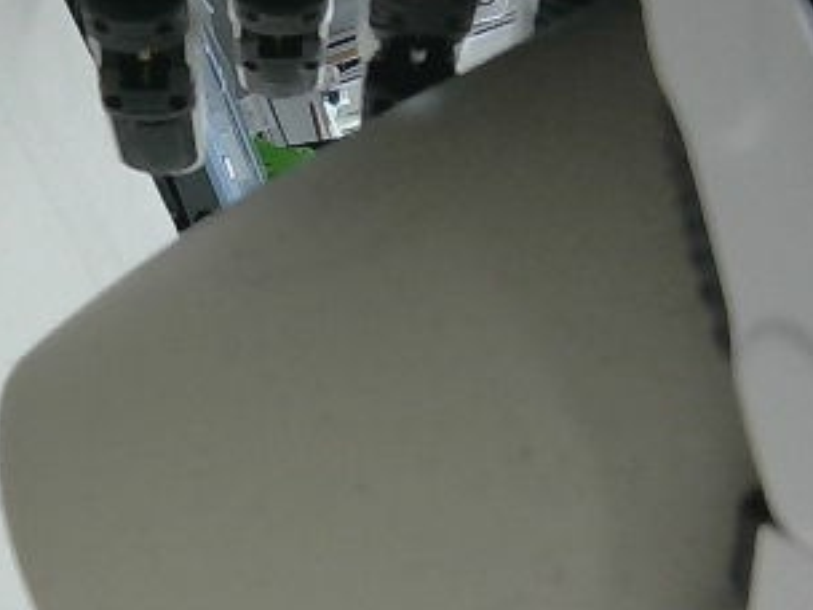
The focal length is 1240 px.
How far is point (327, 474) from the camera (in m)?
0.113
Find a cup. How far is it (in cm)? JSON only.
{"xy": [405, 488], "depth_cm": 11.0}
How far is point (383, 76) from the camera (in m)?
0.178
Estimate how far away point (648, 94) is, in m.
0.107
